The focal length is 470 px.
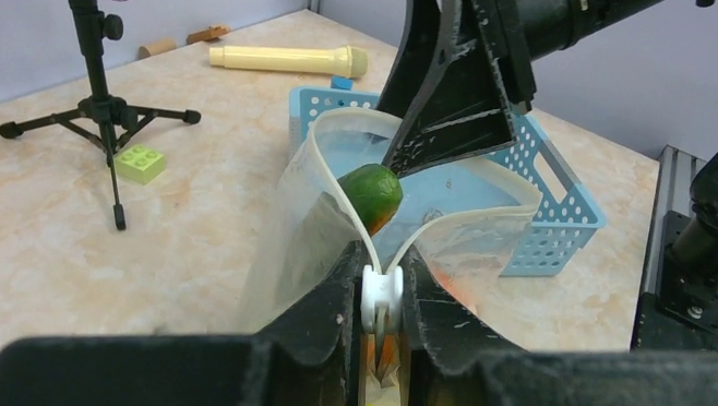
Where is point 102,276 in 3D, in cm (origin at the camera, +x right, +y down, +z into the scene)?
(-21.4, 6.1, 40.1)

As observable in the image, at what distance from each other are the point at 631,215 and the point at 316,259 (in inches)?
22.83

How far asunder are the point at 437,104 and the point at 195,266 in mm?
273

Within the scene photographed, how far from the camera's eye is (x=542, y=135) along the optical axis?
542mm

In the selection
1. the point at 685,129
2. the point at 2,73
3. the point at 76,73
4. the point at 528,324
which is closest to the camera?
the point at 528,324

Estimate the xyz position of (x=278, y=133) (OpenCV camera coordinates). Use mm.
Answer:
(-101, -88, 600)

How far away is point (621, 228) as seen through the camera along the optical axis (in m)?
0.574

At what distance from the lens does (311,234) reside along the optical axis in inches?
6.05

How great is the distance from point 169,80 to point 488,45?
1.750 ft

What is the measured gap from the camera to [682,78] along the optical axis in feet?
2.317

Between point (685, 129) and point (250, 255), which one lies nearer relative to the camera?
point (250, 255)

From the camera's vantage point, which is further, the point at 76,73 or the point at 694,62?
the point at 694,62

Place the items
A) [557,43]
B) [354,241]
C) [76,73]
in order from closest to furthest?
[354,241] < [557,43] < [76,73]

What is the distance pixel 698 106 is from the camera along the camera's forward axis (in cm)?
71.3

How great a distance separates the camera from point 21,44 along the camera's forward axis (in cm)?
57.2

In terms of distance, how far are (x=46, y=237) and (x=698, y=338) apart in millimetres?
620

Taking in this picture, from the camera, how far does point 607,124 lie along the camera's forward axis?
0.800 metres

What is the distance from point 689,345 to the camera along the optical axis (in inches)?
17.58

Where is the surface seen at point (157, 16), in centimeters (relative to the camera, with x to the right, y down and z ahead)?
(-30.1, -27.8, 71.0)

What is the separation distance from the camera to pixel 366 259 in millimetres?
130

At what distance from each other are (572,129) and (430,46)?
537 mm

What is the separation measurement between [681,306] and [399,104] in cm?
38.4
